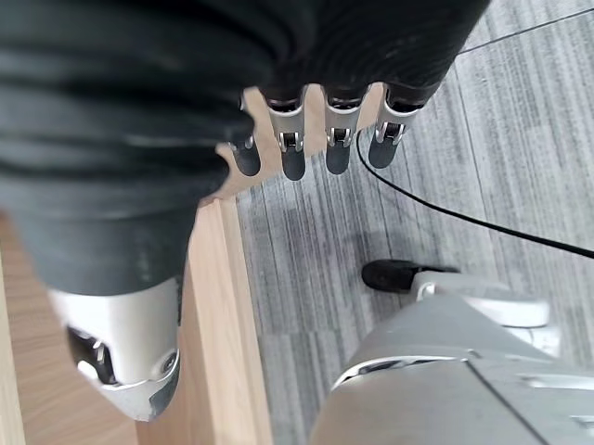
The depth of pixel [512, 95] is 522 mm.
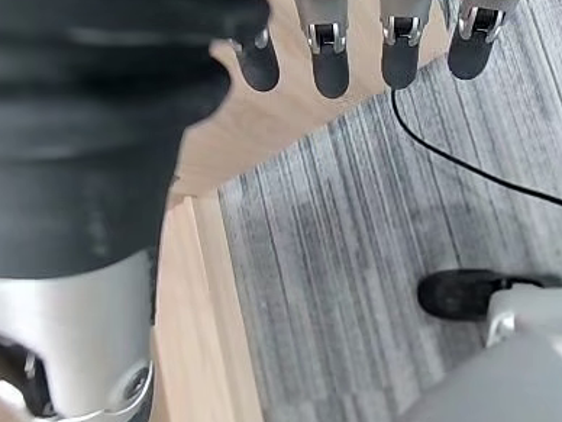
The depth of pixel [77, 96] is 51 mm.
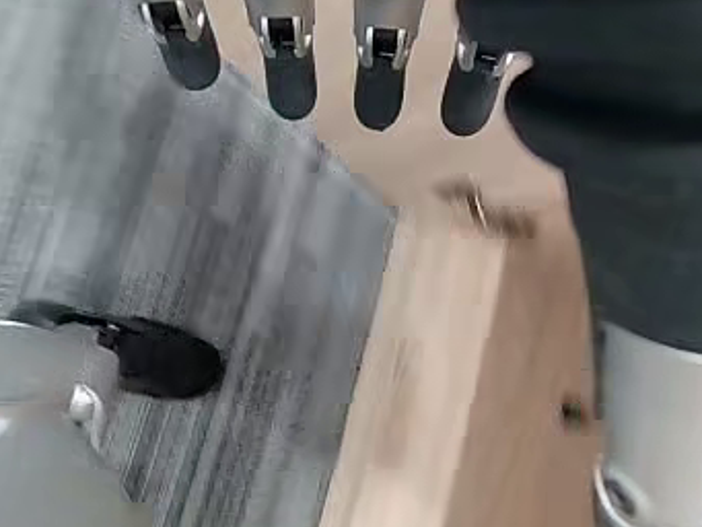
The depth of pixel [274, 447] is 626 mm.
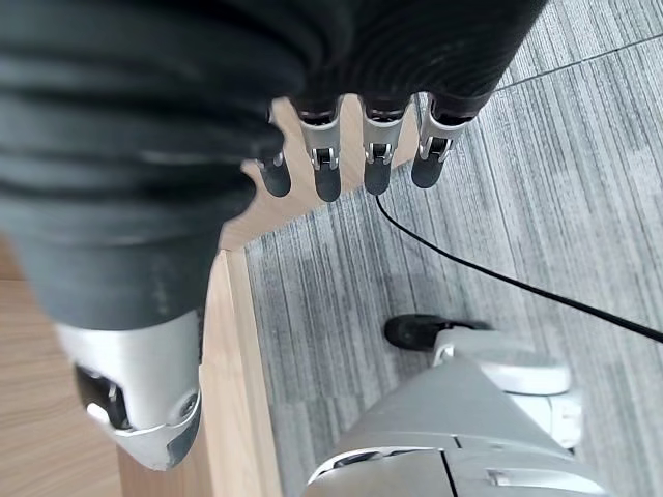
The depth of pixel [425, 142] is 138 mm.
